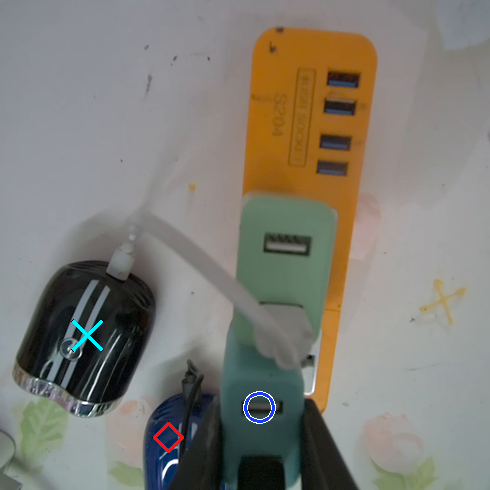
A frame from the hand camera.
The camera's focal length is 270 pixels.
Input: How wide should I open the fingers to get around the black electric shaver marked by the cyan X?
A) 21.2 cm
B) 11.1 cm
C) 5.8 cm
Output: C)
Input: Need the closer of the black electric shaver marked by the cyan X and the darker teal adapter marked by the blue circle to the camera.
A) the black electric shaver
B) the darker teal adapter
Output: B)
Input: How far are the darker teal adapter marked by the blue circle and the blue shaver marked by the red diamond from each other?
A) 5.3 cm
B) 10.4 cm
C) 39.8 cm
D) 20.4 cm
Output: B)
